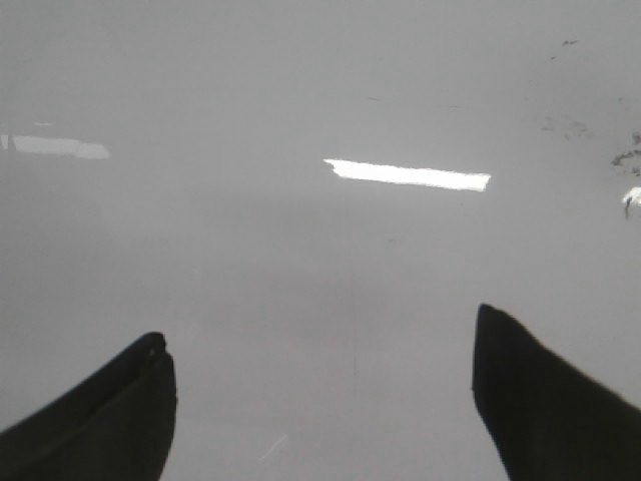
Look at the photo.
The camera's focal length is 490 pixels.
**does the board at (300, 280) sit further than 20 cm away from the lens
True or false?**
True.

